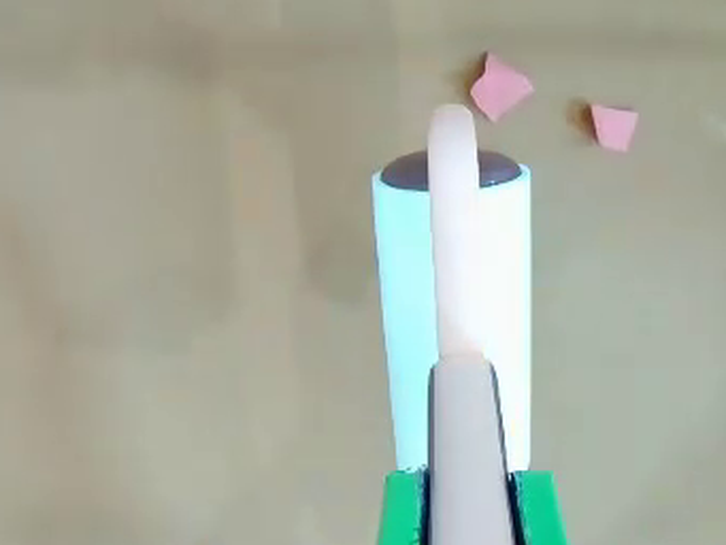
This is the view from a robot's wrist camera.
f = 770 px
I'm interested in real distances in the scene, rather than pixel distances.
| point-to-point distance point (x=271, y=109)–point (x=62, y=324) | 0.11 metres |
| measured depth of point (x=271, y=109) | 0.28 metres |
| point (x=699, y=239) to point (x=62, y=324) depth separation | 0.15 metres |
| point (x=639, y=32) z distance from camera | 0.35 metres |
